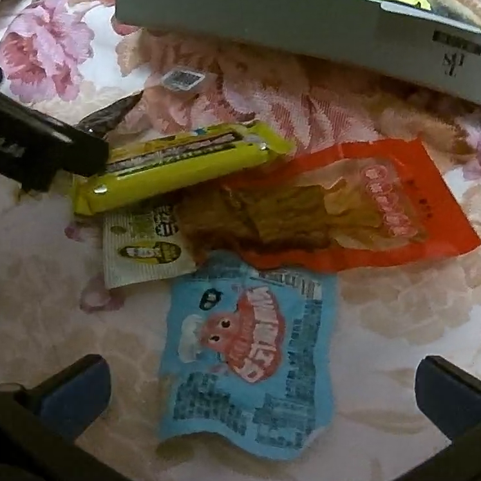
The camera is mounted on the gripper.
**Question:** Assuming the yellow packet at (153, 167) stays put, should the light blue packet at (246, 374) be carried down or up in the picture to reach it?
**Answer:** up

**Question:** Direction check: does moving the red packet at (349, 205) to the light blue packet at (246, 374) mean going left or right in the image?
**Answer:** left

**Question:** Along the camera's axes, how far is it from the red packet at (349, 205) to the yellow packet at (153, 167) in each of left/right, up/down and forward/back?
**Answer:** 0.091 m to the left, 0.018 m up, 0.001 m back

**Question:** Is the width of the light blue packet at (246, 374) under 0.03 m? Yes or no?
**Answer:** no

